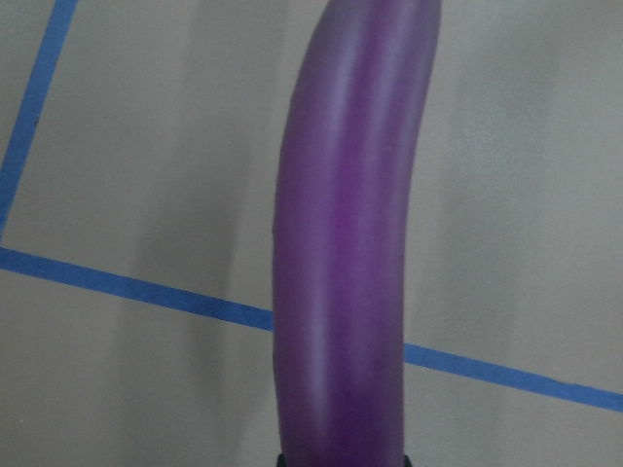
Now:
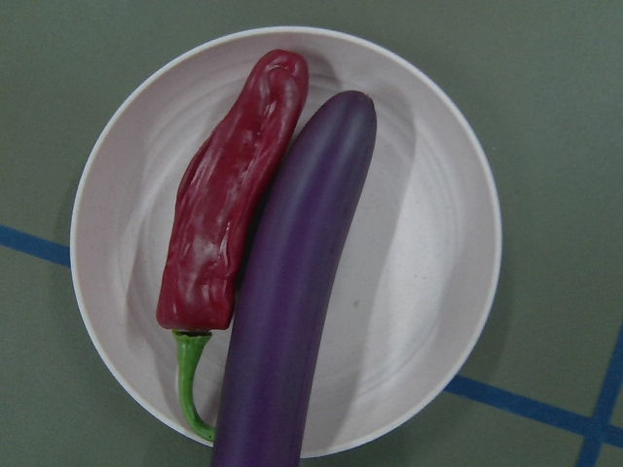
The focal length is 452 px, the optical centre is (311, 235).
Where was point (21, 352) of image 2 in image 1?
out of view
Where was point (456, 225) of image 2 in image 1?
out of view
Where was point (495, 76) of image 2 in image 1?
out of view
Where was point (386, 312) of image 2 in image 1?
out of view
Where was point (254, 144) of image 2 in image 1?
out of view
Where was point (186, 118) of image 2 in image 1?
out of view
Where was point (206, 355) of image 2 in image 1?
out of view
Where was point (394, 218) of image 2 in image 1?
out of view
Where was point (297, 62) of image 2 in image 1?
out of view
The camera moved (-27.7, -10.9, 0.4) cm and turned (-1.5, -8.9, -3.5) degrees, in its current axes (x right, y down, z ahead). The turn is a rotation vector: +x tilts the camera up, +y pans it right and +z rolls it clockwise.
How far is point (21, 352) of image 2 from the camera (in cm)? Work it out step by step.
Same point in image 1: out of view, so can't triangulate
Depth ~ 23.7 cm
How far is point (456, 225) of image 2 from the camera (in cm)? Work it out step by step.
Same point in image 1: out of view, so can't triangulate
Depth ~ 21.8 cm
